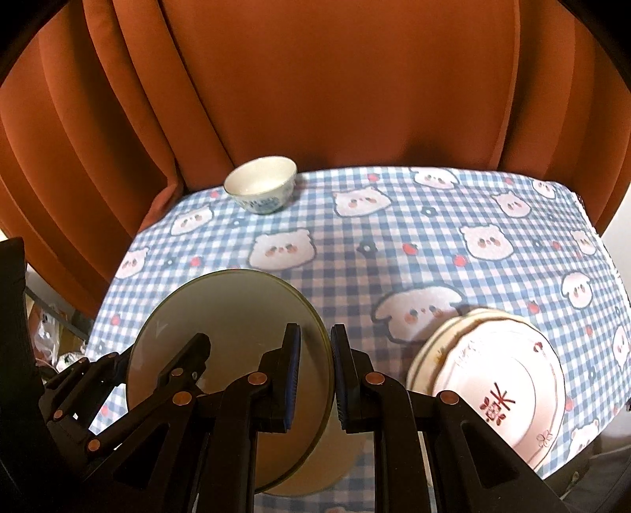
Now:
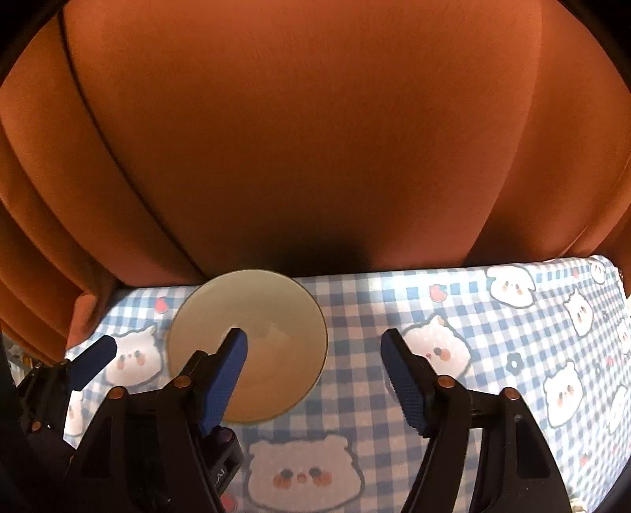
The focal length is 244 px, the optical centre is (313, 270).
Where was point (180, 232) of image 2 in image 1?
[232, 146]
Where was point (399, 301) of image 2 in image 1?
[348, 180]
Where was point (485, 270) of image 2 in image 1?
[410, 167]
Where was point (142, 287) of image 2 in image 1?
[201, 188]
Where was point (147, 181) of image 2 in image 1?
[220, 119]
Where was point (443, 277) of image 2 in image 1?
[377, 170]
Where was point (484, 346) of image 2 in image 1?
[403, 200]
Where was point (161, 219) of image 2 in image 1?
[223, 139]
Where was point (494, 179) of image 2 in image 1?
[388, 107]
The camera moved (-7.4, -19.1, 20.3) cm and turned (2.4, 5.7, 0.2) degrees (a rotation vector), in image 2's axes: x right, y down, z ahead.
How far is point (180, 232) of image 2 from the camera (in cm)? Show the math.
Same point in image 1: (232, 146)
Lens distortion: too large to triangulate
Estimated depth: about 20.9 cm
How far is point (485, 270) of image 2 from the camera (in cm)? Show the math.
Same point in image 1: (410, 167)
Lens distortion: too large to triangulate
Estimated depth: about 26.4 cm
